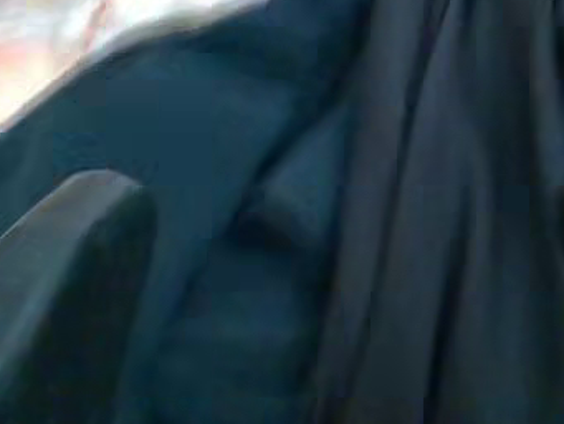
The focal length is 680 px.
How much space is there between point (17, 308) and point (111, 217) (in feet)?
0.067

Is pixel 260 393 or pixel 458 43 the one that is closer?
pixel 260 393

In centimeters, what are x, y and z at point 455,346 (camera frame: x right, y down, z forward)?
(3.3, 2.6, 12.8)

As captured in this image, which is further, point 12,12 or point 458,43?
point 12,12

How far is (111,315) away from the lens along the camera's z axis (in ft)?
0.283

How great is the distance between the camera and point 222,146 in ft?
0.570

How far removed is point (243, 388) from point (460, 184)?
70mm

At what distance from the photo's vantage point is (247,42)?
0.206 meters

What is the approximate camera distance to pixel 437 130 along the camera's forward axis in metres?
0.171

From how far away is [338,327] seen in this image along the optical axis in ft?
0.445

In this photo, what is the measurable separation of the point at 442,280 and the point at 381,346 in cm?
1.9

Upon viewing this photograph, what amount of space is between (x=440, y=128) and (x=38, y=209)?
11.5 centimetres

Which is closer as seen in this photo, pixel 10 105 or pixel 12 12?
pixel 10 105

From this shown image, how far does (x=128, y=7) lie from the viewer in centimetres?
45.6

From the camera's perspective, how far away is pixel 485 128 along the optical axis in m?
0.174

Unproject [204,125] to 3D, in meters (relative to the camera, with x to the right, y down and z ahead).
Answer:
(-0.021, -0.023, 0.180)

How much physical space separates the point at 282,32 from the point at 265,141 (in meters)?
0.048

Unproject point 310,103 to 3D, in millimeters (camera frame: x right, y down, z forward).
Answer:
(8, -32, 194)

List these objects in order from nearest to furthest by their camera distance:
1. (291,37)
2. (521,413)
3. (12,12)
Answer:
(521,413) → (291,37) → (12,12)

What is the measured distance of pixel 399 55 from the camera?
18.9 centimetres

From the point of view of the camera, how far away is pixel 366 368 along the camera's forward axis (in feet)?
0.429

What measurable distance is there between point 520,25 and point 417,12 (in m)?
0.031

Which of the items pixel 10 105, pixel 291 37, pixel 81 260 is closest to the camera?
pixel 81 260
